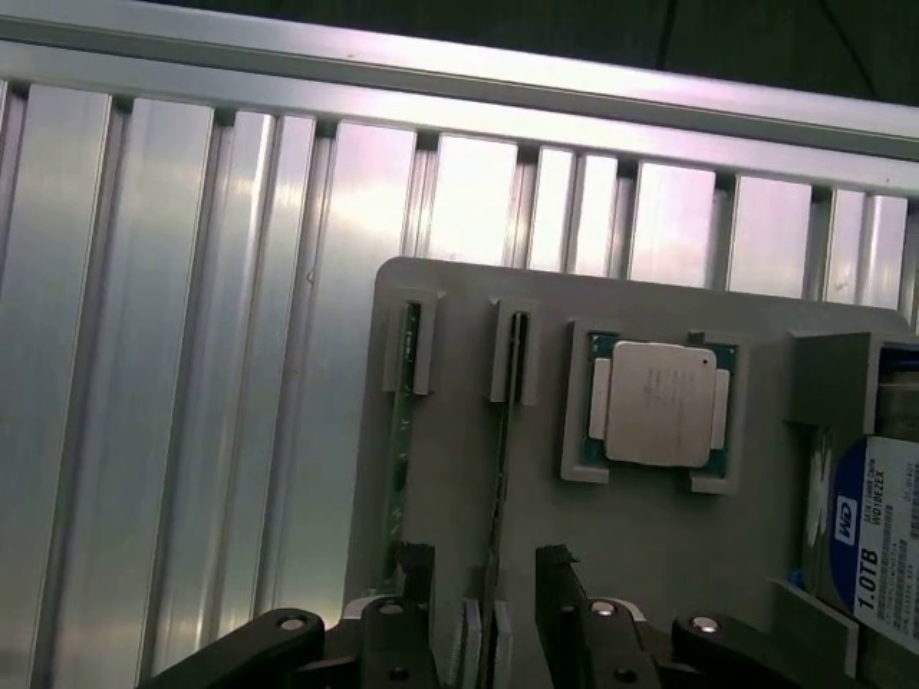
What distance separates the square silver CPU chip from the camera? 20.0 centimeters.
How broad is the square silver CPU chip? 3.7 centimeters.
